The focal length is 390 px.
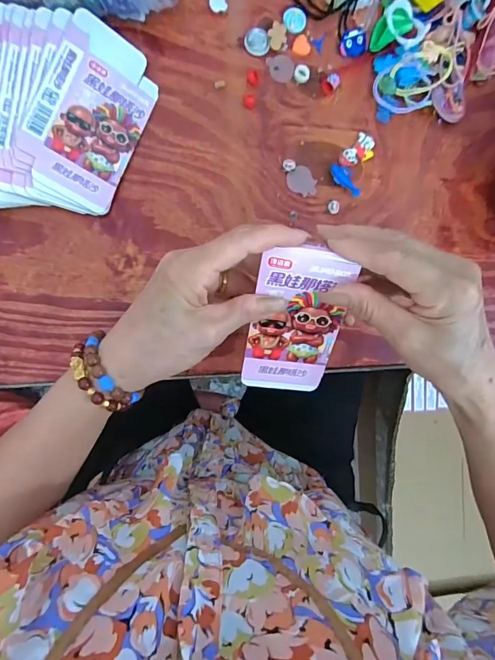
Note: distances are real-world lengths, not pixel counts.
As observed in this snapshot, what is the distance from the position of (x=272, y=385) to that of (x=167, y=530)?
0.432 feet

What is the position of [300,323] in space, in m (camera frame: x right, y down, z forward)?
(0.040, -0.004, 0.289)

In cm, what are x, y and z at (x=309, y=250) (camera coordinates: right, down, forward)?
(4.0, -5.1, 25.6)

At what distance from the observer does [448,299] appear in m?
0.221

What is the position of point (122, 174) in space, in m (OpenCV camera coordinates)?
(-0.117, -0.145, 0.379)

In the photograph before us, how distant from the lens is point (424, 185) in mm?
415

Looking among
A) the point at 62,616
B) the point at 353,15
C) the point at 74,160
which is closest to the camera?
the point at 62,616

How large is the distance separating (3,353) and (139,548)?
24.8 cm

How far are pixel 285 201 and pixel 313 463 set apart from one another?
0.343m

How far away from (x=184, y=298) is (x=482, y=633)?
304 millimetres

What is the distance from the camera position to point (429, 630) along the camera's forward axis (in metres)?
0.235

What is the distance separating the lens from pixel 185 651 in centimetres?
18.0

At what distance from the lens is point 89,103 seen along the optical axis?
14.07 inches

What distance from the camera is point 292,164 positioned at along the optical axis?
1.285 feet

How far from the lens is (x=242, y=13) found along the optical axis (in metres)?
0.388

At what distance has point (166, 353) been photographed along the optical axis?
9.66 inches

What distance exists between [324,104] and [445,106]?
120 millimetres

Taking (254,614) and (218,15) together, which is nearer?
(254,614)

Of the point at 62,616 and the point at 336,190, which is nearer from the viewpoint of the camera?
the point at 62,616

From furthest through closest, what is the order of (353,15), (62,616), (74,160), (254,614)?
(353,15) → (74,160) → (254,614) → (62,616)

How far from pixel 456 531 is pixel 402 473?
92mm

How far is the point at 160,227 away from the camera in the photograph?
388 mm

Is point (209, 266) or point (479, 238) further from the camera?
point (479, 238)
